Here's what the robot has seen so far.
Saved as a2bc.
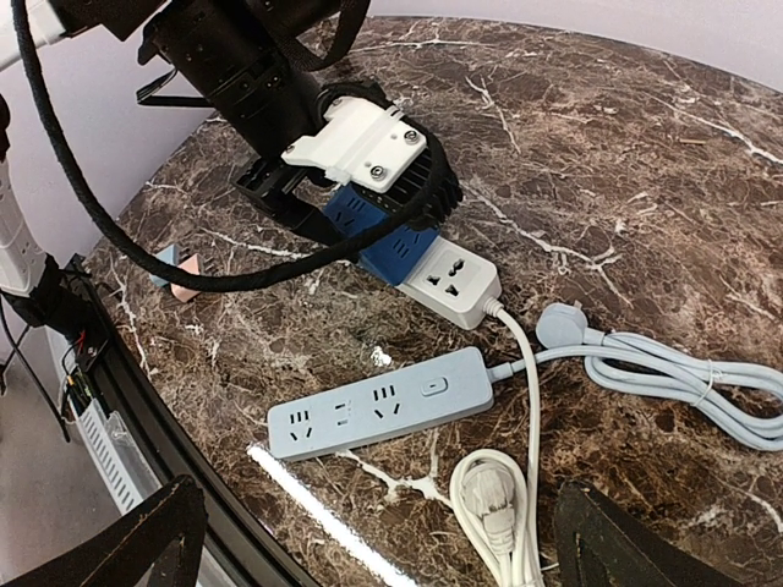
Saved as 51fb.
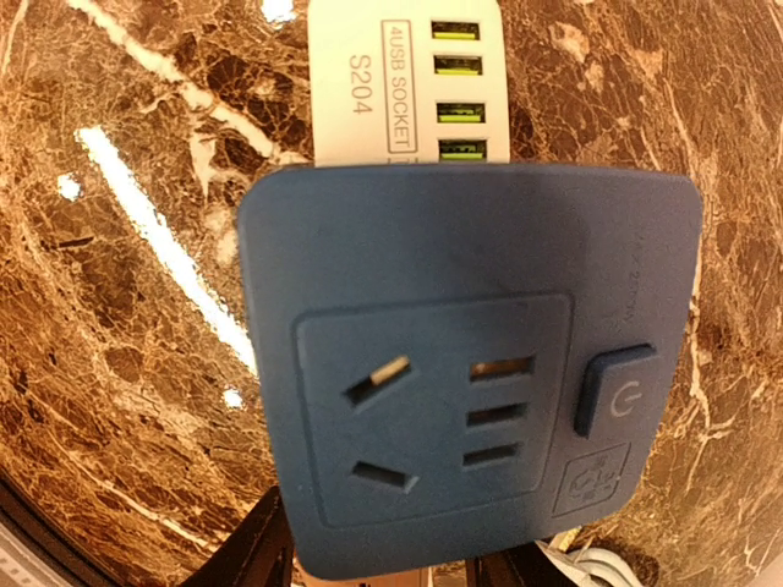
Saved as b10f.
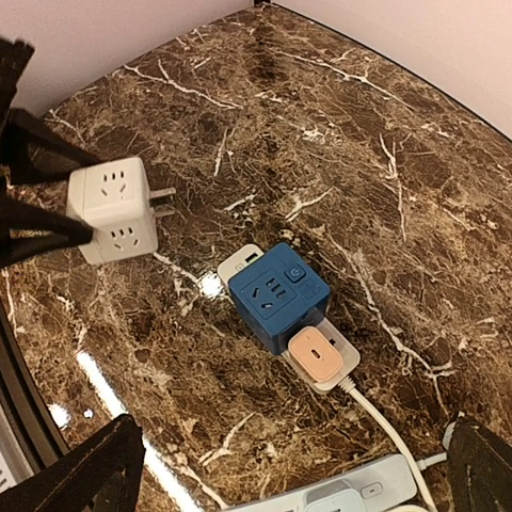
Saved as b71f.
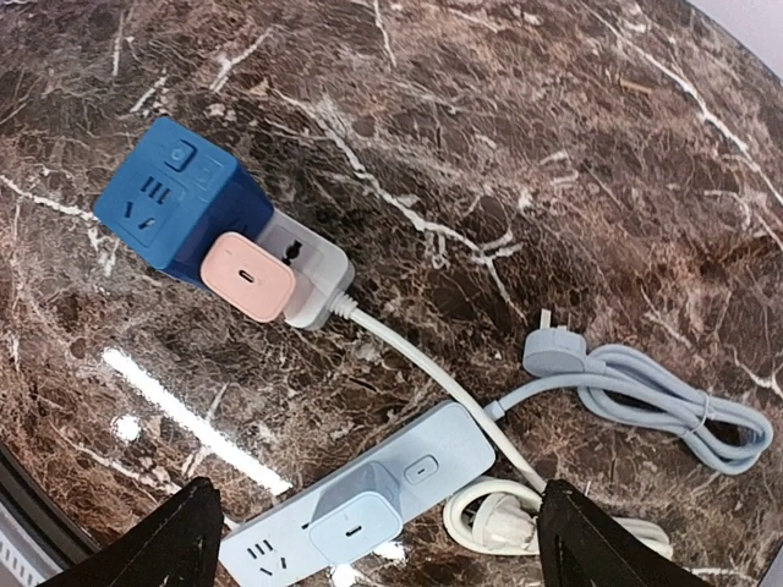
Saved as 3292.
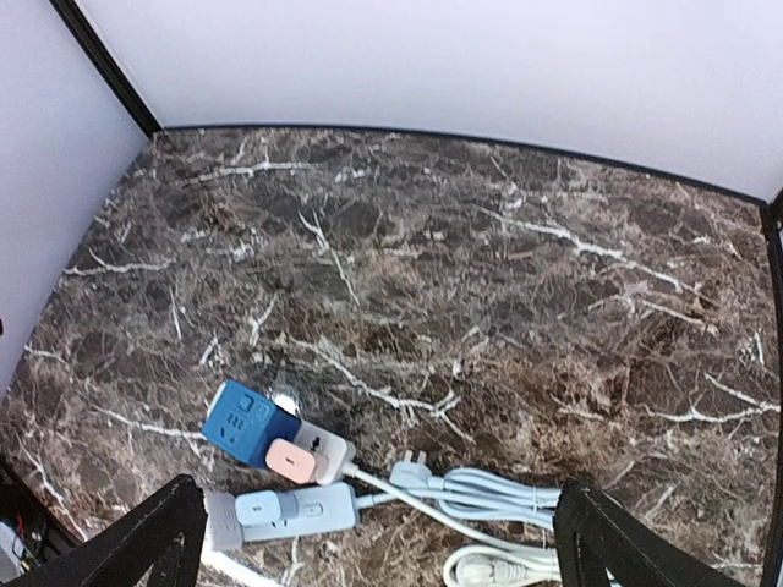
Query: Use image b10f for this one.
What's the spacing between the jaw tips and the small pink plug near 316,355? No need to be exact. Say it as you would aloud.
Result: eighteen centimetres
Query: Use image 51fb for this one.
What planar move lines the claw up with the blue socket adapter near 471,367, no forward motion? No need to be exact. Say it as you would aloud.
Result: right one centimetre; up six centimetres
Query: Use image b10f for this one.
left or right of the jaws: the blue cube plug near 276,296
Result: left
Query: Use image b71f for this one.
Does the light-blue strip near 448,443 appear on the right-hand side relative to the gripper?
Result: yep
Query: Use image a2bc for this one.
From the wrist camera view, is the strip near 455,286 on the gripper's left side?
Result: nope
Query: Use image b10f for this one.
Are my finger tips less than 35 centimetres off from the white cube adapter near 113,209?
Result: yep
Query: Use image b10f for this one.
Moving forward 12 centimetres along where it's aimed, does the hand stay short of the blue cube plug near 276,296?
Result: yep
